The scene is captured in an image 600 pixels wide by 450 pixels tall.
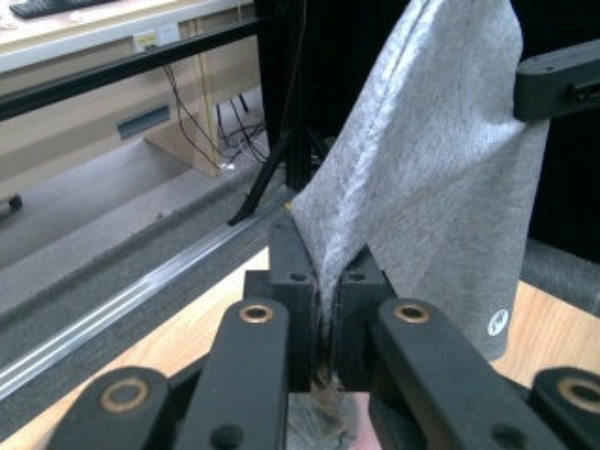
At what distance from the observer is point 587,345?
0.512 meters

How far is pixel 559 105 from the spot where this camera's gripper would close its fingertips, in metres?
0.145

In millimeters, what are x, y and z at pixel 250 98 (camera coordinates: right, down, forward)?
(-300, -752, 2403)

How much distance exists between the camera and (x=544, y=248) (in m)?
1.442

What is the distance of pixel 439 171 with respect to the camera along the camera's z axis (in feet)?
0.489

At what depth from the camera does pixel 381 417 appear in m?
0.075

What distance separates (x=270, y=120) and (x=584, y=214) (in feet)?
3.684

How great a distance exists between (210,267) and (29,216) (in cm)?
81.9

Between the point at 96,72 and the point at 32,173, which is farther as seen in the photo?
the point at 32,173

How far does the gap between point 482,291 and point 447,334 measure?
17.4 centimetres

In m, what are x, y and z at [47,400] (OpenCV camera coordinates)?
(-0.680, 0.473, 1.038)

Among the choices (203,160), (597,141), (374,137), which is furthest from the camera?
(203,160)

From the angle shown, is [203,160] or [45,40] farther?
[203,160]

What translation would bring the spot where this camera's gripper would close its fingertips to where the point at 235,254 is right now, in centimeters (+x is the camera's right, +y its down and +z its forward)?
(-23.6, 9.7, 134.1)

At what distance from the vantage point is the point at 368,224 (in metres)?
0.101

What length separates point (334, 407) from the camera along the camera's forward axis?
0.105 meters

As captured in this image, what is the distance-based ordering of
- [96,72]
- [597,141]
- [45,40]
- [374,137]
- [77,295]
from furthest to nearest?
[77,295], [597,141], [45,40], [96,72], [374,137]

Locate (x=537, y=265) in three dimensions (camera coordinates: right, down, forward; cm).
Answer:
(76.9, 13.2, 138.2)

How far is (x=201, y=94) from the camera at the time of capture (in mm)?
1569

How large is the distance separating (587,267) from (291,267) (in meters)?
1.595

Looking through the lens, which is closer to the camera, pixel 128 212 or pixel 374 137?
pixel 374 137

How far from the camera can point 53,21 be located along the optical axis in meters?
1.142

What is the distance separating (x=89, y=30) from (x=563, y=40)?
1.281m

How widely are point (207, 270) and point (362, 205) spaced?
4.448 feet

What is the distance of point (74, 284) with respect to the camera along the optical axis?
51.58 inches

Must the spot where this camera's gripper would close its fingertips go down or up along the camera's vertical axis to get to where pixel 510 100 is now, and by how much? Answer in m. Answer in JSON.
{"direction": "up", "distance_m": 0.062}

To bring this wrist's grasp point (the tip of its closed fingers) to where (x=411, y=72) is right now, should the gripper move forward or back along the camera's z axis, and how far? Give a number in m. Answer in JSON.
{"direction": "back", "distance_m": 0.022}
